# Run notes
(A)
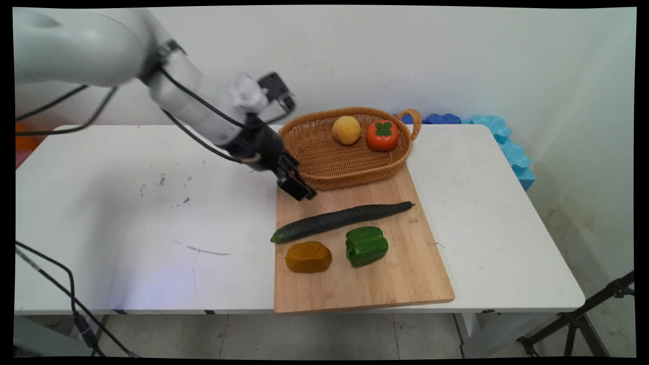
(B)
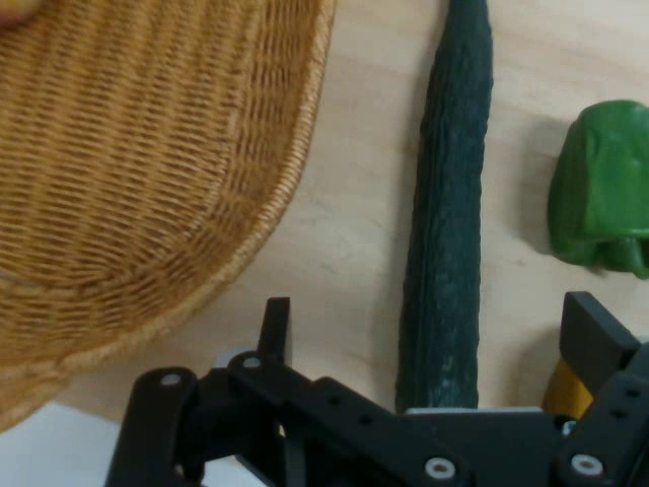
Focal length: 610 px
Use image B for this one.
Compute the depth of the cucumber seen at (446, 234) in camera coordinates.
Approximately 11.3 in.
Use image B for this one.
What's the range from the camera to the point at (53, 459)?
Approximately 11.2 in.
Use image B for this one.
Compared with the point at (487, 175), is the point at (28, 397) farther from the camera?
No.
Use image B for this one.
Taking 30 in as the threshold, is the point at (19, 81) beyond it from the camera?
No.
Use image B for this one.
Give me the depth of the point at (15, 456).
Approximately 11.2 in.
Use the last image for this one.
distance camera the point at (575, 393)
Approximately 10.8 in.
